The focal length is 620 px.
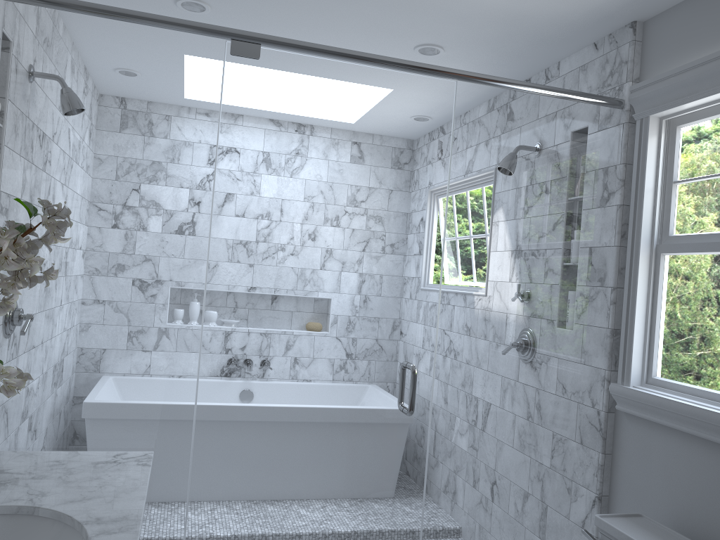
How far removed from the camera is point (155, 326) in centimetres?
595

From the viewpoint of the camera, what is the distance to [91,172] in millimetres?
6518

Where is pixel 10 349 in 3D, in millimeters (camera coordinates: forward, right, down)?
(4512, -2526, 572)

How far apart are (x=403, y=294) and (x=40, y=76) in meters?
4.00

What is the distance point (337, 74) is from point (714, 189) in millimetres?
10347

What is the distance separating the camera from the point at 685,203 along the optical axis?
536 inches

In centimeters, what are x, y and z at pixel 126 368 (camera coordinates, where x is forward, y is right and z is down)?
(578, -216, 92)

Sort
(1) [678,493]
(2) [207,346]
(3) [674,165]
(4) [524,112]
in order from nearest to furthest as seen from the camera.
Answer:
(1) [678,493]
(3) [674,165]
(2) [207,346]
(4) [524,112]

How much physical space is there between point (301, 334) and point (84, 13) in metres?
4.46

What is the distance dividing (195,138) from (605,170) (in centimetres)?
429

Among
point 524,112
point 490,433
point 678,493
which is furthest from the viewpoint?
point 524,112

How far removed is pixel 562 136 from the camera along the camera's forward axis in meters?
6.28

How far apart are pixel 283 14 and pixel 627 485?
7.65ft

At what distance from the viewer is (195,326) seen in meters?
5.99

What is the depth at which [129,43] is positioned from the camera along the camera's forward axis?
6.25 m

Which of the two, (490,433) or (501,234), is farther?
(501,234)

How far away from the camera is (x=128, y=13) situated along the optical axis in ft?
6.43

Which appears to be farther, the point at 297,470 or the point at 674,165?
the point at 297,470

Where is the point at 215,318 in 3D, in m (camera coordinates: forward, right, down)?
(6.07, -1.41, 0.47)

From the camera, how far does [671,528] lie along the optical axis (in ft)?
6.92

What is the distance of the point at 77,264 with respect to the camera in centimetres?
593

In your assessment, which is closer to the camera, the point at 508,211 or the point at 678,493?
the point at 678,493

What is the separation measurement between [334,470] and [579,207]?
3.33 metres
